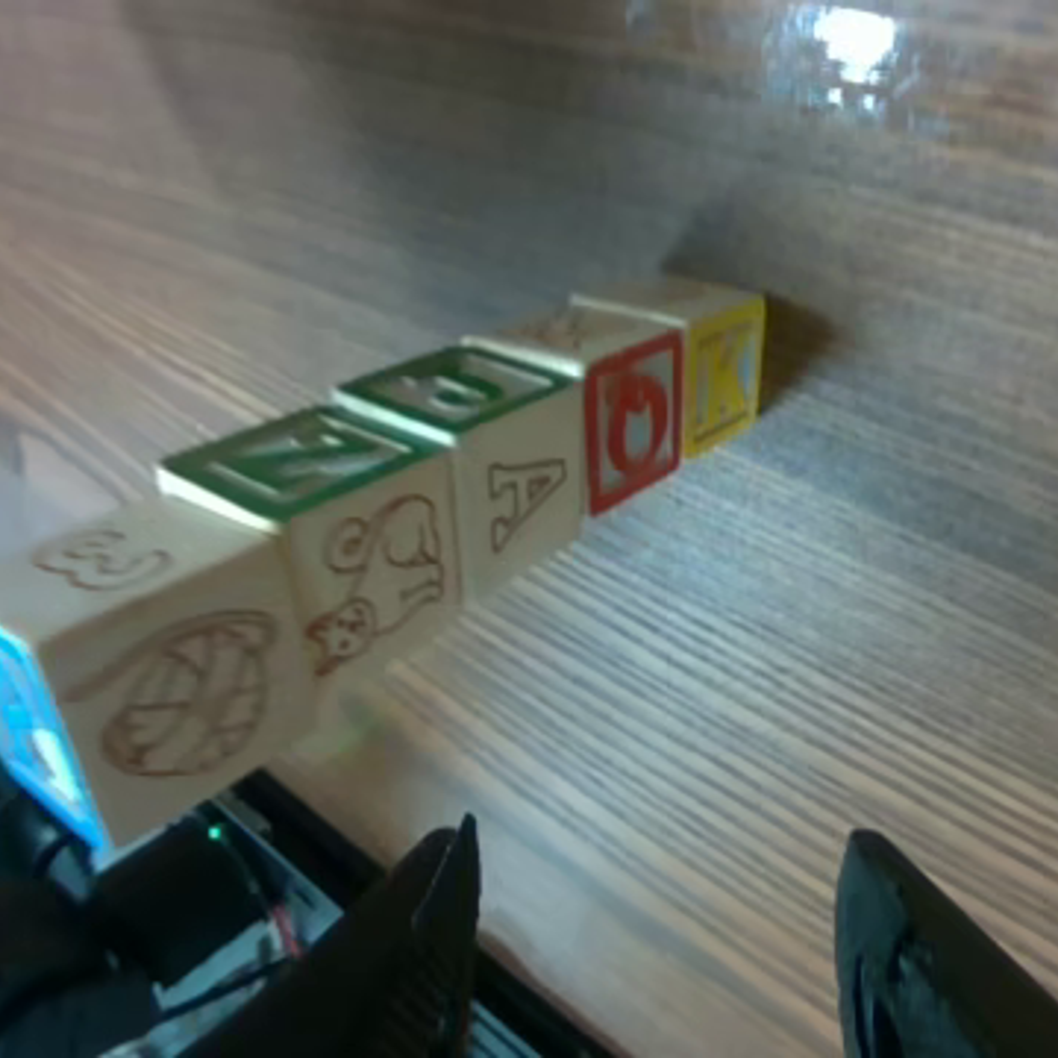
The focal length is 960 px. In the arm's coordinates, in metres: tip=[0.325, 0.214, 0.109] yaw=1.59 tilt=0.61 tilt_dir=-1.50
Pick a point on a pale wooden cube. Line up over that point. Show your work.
Pale wooden cube: at (127, 633)
Where the gripper would land: (1018, 483)
Offset right in the image ≈ -0.061 m
Offset up in the image ≈ 0.015 m (measured in the arm's xy plane; from this camera angle, the point appears below the landing spot)
Image right, in the arm's axes = (cos(yaw), sin(yaw)) = (cos(1.59), sin(1.59)) = (-0.019, 1.000)
Image up, in the arm's axes = (-sin(yaw), cos(yaw)) = (-1.000, -0.019)
Move = offset right × image right + offset up × image up = -0.061 × (-0.019, 1.000) + 0.015 × (-1.000, -0.019) = (-0.014, -0.061) m
Goal = tip + move = (0.325, 0.214) + (-0.014, -0.061) = (0.311, 0.153) m
Distance to move = √((-0.014)² + (-0.061)²) = 0.063 m
Lined up to begin with (within 0.02 m)? 0.063 ≥ 0.02, so no
